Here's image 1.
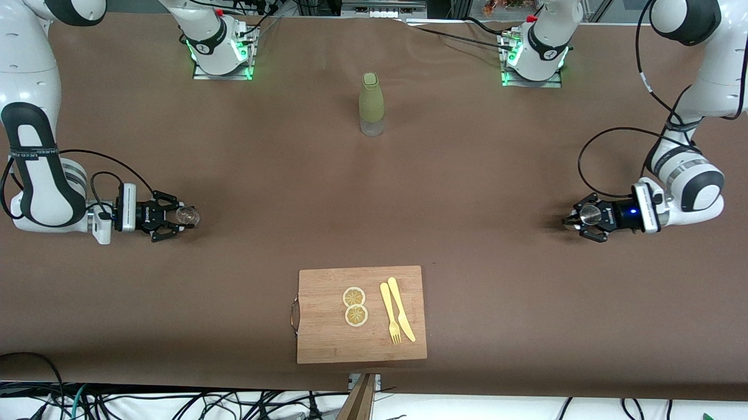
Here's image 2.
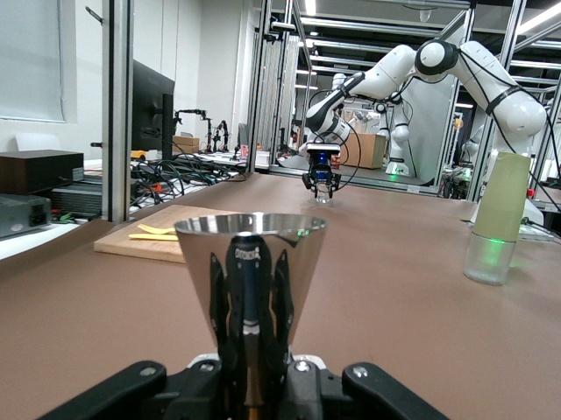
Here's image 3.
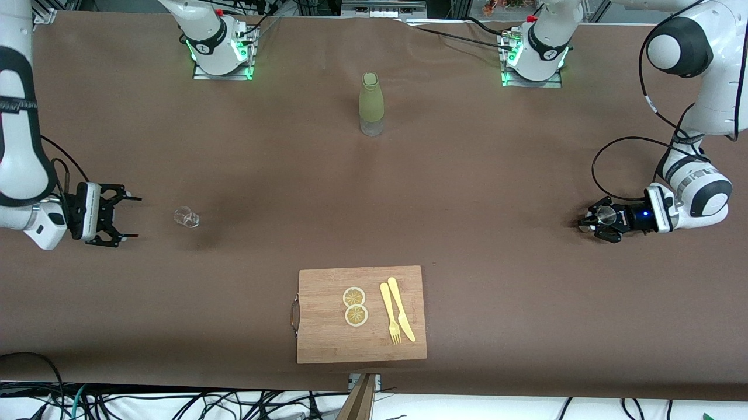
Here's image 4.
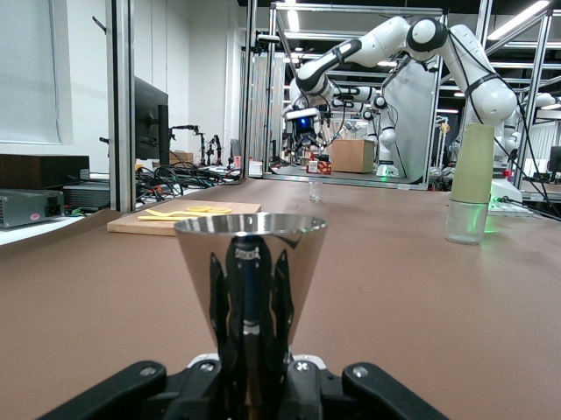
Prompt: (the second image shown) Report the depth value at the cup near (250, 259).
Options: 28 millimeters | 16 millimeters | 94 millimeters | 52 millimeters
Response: 94 millimeters

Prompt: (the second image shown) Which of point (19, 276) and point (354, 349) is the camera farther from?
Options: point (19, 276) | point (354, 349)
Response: point (19, 276)

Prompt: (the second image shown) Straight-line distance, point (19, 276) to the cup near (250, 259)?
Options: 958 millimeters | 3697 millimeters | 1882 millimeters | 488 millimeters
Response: 488 millimeters

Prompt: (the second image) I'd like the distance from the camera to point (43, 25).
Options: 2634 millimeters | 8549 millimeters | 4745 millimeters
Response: 2634 millimeters

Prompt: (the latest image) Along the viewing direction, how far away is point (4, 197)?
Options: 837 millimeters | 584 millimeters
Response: 584 millimeters

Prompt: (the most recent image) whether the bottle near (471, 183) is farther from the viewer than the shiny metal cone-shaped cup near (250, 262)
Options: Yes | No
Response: Yes

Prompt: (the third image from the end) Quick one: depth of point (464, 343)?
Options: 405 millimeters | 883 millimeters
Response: 405 millimeters

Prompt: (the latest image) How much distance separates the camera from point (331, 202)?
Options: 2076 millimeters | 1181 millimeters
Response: 1181 millimeters

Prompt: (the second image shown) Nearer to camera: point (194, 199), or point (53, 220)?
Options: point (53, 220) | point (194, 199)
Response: point (53, 220)

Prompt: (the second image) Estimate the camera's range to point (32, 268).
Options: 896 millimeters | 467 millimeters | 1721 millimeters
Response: 467 millimeters

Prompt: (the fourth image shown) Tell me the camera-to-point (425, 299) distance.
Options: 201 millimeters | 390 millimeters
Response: 390 millimeters

